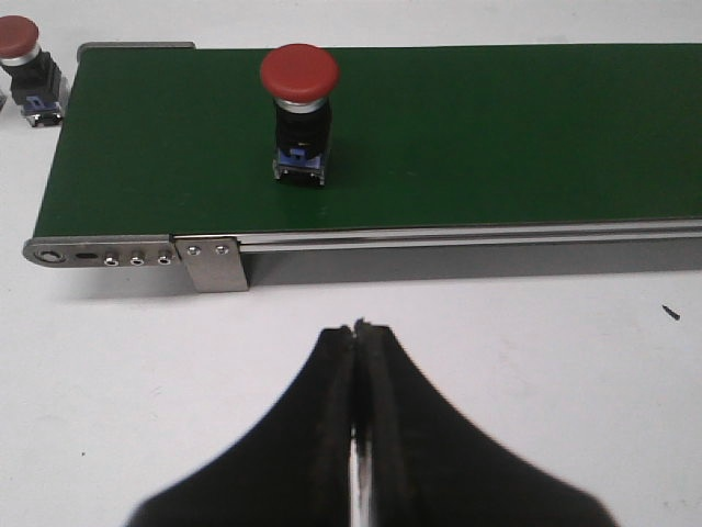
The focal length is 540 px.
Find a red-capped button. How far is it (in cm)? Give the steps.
Pixel: (298, 71)
Edge pixels: (260, 73), (338, 73)
Size in the image = 338 - 260 = 78 px
Physical size ≈ 3.9 cm
Distance = focal length × physical size / size in the image = 540 × 3.9 / 78 = 27.0 cm
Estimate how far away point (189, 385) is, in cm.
33.2
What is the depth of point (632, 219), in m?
0.323
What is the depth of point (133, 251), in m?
0.304
